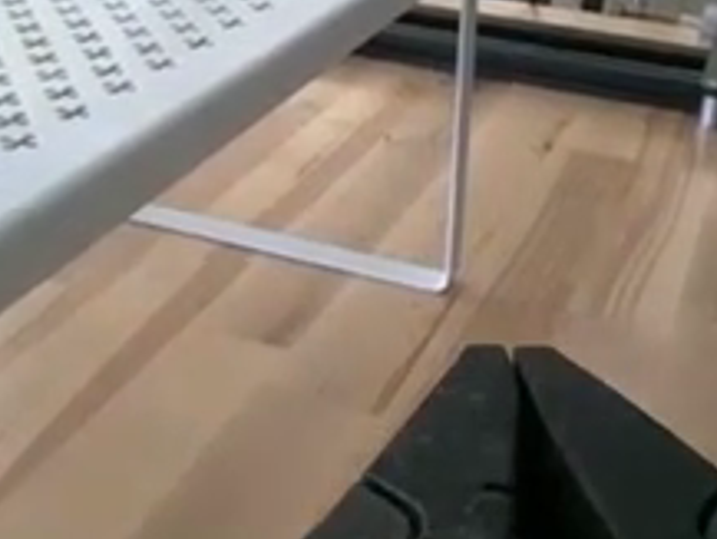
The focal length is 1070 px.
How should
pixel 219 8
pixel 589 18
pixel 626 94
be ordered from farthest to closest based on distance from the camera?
pixel 589 18
pixel 626 94
pixel 219 8

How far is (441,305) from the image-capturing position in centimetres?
45.3

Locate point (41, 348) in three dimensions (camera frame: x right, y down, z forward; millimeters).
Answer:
(-120, 30, 413)

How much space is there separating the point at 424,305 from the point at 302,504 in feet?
0.427

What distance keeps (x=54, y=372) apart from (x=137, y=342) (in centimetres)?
3.4

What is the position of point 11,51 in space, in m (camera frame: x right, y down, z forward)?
(-0.077, -0.049, 0.240)

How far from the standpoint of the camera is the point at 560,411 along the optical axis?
0.087 meters

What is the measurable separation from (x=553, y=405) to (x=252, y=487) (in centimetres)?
27.4

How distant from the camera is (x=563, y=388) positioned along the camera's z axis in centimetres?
9.2

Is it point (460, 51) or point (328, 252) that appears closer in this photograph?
point (460, 51)

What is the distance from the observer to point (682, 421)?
388 millimetres

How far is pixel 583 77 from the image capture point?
69.0 cm

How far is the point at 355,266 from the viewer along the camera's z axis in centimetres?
47.9

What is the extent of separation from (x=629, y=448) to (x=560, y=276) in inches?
16.00

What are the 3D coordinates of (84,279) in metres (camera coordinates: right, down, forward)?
(-0.115, 0.004, 0.460)

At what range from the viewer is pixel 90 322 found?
1.416 feet

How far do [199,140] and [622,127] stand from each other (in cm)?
47.0

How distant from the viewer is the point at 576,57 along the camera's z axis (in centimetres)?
69.9

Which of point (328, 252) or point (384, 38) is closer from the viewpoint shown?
point (328, 252)

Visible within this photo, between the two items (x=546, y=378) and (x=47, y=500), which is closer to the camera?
(x=546, y=378)

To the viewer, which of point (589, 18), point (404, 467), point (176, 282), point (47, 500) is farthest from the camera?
point (589, 18)

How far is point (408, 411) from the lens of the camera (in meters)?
0.389

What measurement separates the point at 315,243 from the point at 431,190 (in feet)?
0.272
